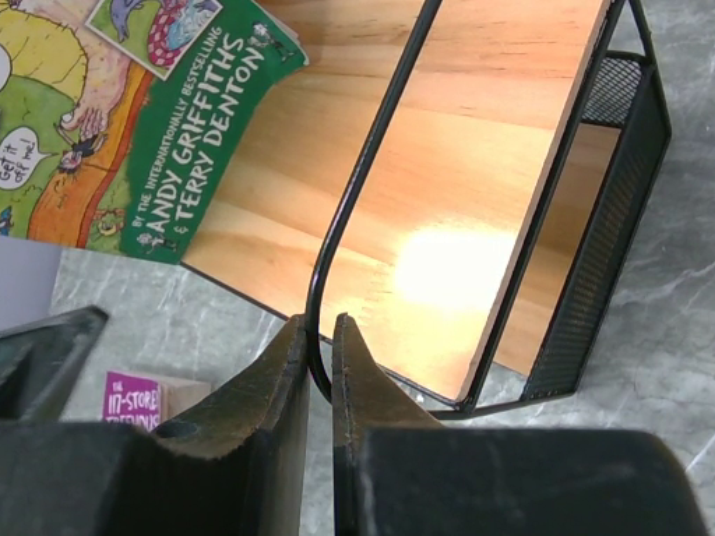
(1) I want the one farther from the camera, pixel [239, 344] or pixel [675, 87].
Solution: Pixel [239, 344].
(2) Which sits closer to the camera, pixel [330, 130] or pixel [144, 384], in this frame?
Solution: Pixel [330, 130].
(3) Can you tell if pixel [37, 183] is more than 10 cm away from the camera?
Solution: Yes.
(4) Pixel [313, 13] is how far from the camera? I need it in centimetres.
Solution: 24.9 cm.
(5) How far apart, point to point, are pixel [330, 130] and pixel [675, 87]? I need it in centimetres.
Solution: 21.4 cm.
(6) Pixel [37, 183] to pixel [144, 384], how far? I need it in centimetres.
Solution: 31.7 cm.
